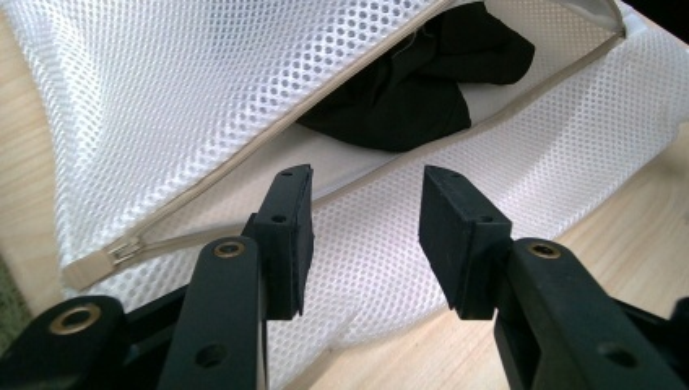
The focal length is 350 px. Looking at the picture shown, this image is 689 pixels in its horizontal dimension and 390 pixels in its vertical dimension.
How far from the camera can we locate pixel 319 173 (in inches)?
7.86

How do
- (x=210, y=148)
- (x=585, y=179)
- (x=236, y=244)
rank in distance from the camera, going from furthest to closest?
(x=585, y=179) > (x=210, y=148) > (x=236, y=244)

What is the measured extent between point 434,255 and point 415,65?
0.15m

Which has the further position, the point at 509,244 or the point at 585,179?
the point at 585,179

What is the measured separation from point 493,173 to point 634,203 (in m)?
0.11

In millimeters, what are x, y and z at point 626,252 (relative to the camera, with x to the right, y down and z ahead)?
(177, 36, 218)

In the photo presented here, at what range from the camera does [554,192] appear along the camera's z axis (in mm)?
222

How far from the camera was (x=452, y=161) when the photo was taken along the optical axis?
0.701 ft

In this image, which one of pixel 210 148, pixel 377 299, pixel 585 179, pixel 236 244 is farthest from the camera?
pixel 585 179

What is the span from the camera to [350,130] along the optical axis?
0.660ft

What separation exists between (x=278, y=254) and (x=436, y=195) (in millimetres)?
45

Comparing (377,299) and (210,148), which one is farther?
(377,299)

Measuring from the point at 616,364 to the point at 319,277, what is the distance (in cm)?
13.5

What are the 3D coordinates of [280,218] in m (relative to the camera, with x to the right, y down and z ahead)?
(-0.014, 0.006, 0.081)

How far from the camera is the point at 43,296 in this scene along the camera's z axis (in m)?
0.16

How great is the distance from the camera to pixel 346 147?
210mm

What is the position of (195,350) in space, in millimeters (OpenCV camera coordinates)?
(-20, 22, 48)

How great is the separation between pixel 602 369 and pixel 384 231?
5.60 inches

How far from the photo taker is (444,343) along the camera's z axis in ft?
0.57

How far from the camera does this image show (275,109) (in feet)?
0.43

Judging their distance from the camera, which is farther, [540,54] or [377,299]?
[540,54]

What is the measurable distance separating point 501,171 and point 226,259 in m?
0.19

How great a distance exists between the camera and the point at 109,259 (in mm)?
132
